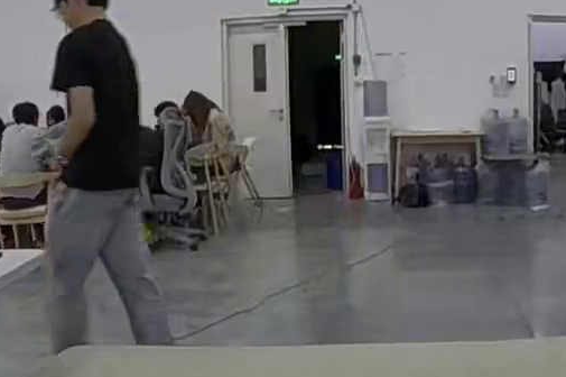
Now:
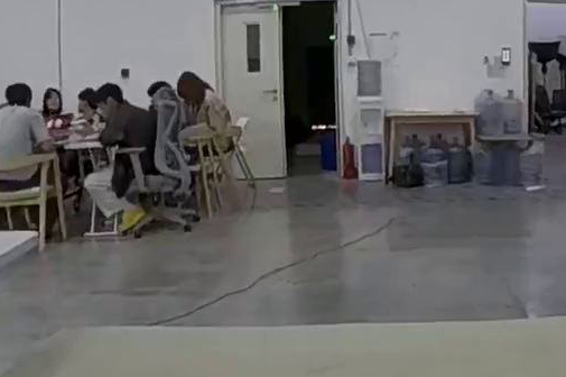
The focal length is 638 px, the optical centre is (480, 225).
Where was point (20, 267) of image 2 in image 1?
[27, 285]
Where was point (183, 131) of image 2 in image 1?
[189, 151]
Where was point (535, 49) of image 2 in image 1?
[540, 69]
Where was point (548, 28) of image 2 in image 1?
[553, 47]
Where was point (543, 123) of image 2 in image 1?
[548, 143]
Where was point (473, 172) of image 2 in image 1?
[479, 192]
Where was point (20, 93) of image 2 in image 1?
[27, 112]
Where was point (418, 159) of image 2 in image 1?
[424, 179]
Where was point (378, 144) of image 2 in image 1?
[384, 164]
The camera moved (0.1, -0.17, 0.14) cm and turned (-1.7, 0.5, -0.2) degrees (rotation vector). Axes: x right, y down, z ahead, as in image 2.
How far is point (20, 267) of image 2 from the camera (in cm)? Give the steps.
In image 1: (27, 285)
Lens distortion: too large to triangulate
Estimated depth: about 360.2 cm
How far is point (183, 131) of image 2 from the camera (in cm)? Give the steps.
In image 1: (189, 151)
Lens distortion: too large to triangulate
Estimated depth: about 475.0 cm
